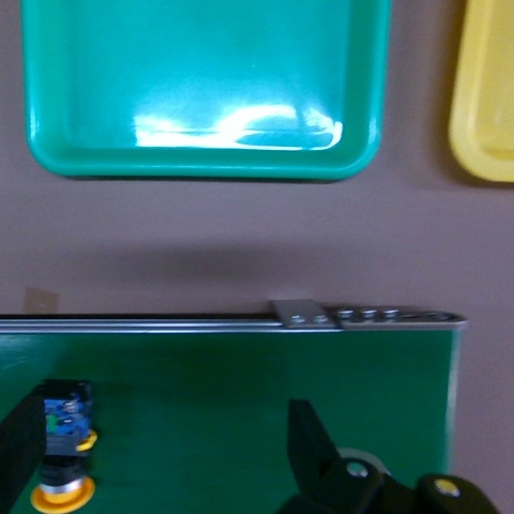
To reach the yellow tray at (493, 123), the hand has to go right.
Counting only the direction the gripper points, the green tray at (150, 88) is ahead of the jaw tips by 16.8 cm.
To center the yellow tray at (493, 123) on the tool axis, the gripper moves 22.8 cm right and 14.2 cm up.
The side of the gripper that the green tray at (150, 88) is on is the left.
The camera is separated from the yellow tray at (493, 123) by 29.9 cm.
